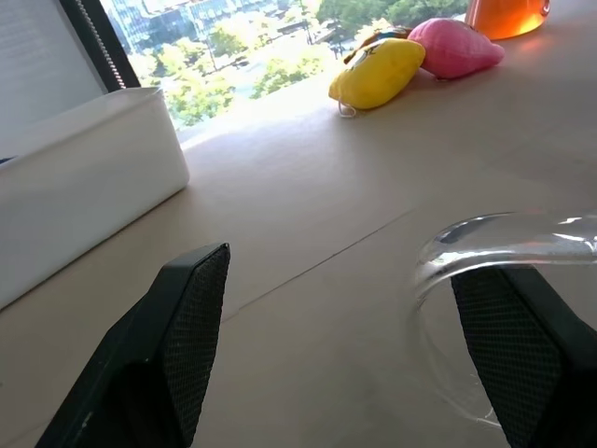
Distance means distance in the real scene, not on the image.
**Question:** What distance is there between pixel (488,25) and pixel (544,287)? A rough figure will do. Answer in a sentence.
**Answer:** From pixel (488,25) to pixel (544,287) it is 22in.

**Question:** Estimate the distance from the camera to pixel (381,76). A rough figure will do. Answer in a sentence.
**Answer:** The camera sees pixel (381,76) at a depth of 15in.

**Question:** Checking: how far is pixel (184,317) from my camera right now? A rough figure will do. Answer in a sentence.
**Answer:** The range from the camera to pixel (184,317) is 3in.

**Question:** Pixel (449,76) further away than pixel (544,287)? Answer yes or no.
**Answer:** Yes

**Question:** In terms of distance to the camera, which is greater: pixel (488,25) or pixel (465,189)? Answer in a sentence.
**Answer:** Depth comparison of pixel (488,25) and pixel (465,189): the farther is pixel (488,25).

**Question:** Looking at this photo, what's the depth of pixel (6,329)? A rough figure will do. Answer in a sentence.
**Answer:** The estimated depth of pixel (6,329) from the camera is 10in.

